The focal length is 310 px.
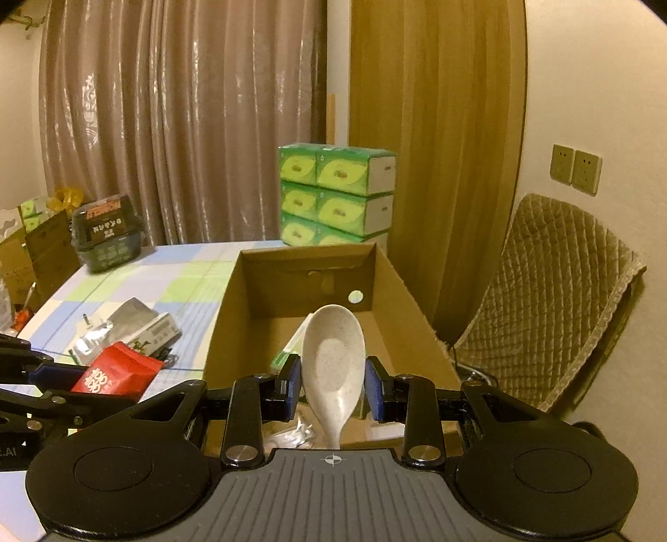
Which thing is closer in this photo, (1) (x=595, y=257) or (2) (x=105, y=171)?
(1) (x=595, y=257)

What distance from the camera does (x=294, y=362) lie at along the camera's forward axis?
0.431ft

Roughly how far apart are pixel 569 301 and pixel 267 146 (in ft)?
4.70

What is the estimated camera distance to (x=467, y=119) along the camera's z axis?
67.4 centimetres

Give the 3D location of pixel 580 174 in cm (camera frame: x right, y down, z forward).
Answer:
(56.5, -26.1, 51.0)

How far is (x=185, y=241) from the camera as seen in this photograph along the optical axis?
158.9 cm

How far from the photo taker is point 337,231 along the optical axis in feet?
2.12

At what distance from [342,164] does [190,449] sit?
0.58 metres

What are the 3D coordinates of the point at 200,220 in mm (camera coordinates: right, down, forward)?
(-721, -377, 1578)

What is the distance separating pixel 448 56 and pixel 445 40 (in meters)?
0.05

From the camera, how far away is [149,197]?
55.81 inches

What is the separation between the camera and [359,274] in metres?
0.50

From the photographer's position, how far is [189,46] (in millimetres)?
1096

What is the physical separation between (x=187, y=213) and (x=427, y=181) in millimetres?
1303

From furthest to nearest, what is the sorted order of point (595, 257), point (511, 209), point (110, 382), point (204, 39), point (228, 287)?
point (204, 39), point (511, 209), point (595, 257), point (228, 287), point (110, 382)

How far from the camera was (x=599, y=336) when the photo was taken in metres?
0.42

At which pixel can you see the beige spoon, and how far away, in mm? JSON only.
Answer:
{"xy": [333, 367], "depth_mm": 150}

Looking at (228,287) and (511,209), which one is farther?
(511,209)
